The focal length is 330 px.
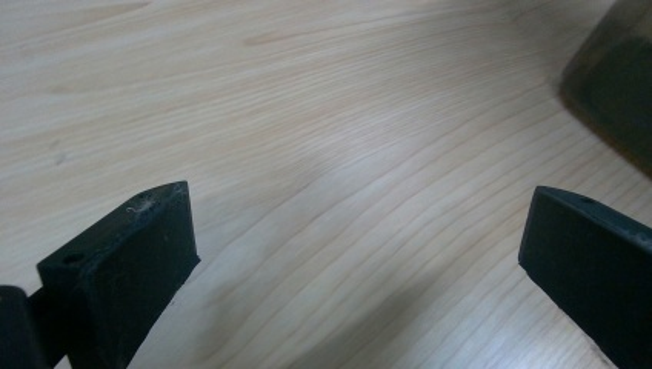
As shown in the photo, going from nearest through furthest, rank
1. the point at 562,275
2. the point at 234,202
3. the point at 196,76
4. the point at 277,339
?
1. the point at 562,275
2. the point at 277,339
3. the point at 234,202
4. the point at 196,76

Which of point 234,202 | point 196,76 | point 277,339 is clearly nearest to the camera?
point 277,339

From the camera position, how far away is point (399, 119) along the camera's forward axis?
16.5cm

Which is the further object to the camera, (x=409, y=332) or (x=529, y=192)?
(x=529, y=192)

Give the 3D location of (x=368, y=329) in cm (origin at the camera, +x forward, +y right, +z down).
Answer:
(11.4, 1.4, 5.0)

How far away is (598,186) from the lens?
157 mm

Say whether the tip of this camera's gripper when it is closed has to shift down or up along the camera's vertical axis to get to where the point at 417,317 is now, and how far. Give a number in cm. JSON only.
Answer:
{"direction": "down", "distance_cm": 4.0}

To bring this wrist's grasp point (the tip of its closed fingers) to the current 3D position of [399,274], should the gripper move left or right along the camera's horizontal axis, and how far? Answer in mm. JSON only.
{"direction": "right", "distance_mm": 18}

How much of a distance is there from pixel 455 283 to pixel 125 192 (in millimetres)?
132

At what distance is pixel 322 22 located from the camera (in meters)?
0.20

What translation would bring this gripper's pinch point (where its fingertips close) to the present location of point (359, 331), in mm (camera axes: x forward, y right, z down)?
(0, 2, 43)

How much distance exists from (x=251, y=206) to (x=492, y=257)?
0.323 ft

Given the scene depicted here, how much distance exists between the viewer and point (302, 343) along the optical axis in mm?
110

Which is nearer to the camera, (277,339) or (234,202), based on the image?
(277,339)

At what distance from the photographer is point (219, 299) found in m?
0.11

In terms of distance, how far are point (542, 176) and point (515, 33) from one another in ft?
0.37

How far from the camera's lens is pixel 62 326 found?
0.06m

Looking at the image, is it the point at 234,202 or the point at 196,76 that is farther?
the point at 196,76

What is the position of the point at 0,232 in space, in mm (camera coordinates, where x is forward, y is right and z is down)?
(117, -114, 17)

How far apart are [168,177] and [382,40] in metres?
0.14

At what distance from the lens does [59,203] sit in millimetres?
124

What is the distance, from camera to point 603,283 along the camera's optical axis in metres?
0.07

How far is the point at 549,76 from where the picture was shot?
0.642ft

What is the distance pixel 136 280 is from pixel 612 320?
96mm

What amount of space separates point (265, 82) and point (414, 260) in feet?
0.36

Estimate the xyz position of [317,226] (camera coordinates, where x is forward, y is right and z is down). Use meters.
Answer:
(0.131, -0.003, 0.016)

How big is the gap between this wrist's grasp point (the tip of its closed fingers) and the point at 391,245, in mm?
29
